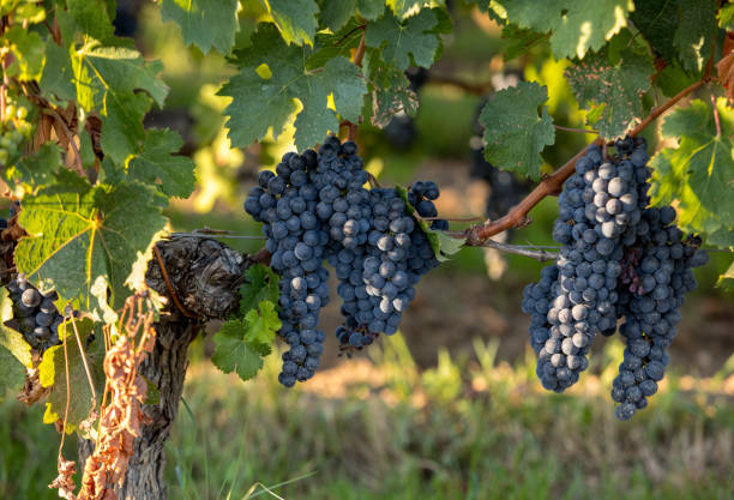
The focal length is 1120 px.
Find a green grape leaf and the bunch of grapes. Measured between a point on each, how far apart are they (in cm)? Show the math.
Green grape leaf: at (86, 235), depth: about 78.3 cm
Bunch of grapes: at (612, 277), depth: about 81.8 cm
Difference in the image plane: about 37.6 cm
Depth difference = 81.8 - 78.3 = 3.5 cm
Total distance = sqrt(difference in the image plane^2 + depth difference^2) = sqrt(37.6^2 + 3.5^2) = 37.8 cm
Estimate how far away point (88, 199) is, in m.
0.78
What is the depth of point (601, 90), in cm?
83.2
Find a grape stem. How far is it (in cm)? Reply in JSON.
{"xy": [558, 180], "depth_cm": 86.4}
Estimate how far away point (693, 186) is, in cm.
75.5
